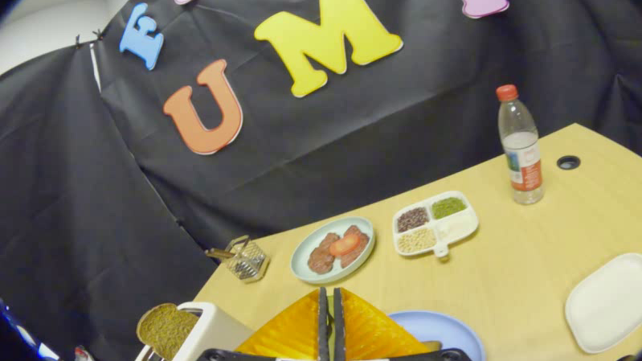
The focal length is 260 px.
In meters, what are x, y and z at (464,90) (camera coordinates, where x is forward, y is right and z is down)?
(0.612, 0.402, -0.295)

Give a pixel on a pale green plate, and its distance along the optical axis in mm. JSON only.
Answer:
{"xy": [304, 264], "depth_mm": 553}

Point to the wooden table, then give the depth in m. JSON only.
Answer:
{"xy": [527, 260], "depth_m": 0.263}

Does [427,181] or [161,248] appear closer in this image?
[427,181]

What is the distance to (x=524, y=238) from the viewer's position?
0.991 ft

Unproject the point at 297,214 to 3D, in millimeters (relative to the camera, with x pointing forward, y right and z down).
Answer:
(890, -82, 134)

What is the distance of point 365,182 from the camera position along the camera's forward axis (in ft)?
2.61

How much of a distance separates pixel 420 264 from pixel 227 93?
783 mm

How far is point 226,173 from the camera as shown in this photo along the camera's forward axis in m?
0.88

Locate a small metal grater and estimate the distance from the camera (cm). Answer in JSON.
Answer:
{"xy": [247, 258], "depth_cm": 58.8}

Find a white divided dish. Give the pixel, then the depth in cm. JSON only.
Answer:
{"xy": [458, 229], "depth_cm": 40.6}

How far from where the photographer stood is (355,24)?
604 mm

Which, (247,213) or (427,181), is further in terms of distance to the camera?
(247,213)

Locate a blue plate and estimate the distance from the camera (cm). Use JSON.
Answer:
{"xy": [450, 333], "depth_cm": 22.6}

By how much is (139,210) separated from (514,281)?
1.15m

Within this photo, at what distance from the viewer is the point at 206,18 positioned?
26.11 inches

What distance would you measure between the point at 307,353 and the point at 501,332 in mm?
274

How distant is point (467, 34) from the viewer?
1.736ft

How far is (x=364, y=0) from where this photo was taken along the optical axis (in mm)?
560

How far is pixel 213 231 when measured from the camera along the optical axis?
98.5cm

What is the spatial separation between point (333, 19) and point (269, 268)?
0.81 meters

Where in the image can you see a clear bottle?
(521,147)

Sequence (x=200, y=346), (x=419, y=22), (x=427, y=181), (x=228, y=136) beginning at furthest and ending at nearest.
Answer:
(x=228, y=136) > (x=427, y=181) > (x=419, y=22) > (x=200, y=346)
